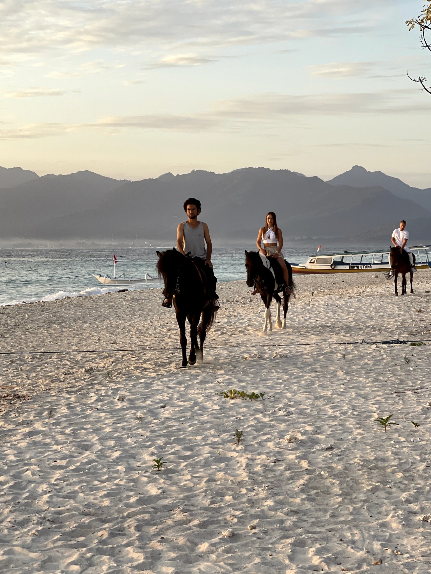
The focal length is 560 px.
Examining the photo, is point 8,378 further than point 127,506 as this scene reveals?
Yes

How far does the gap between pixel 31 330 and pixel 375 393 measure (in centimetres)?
1213

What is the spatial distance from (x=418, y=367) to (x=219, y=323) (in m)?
7.28

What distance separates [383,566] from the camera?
12.8 ft

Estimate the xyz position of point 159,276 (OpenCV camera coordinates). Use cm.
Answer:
(-95, -17, 949)

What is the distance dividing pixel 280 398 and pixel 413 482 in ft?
9.73

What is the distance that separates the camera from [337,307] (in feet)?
59.5

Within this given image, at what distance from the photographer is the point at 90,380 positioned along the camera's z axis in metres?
9.70

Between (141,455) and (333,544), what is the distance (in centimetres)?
248

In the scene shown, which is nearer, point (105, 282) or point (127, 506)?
point (127, 506)

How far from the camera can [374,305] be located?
18.3 m

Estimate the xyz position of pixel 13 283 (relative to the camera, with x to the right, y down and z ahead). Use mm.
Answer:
(-19605, -368, 54500)

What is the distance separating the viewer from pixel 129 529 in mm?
4434

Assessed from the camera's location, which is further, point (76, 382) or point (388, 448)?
point (76, 382)

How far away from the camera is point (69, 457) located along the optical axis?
5934 millimetres

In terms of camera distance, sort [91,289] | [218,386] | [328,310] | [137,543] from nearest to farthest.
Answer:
[137,543]
[218,386]
[328,310]
[91,289]

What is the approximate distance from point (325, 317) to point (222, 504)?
1171 cm

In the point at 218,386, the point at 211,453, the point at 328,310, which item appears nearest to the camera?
the point at 211,453

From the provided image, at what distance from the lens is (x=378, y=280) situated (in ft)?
122

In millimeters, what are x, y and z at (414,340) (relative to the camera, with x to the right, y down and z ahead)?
(4372, 1172, 12289)

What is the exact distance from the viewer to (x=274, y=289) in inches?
523

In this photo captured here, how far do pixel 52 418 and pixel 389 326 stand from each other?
373 inches

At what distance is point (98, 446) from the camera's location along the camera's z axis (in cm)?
631
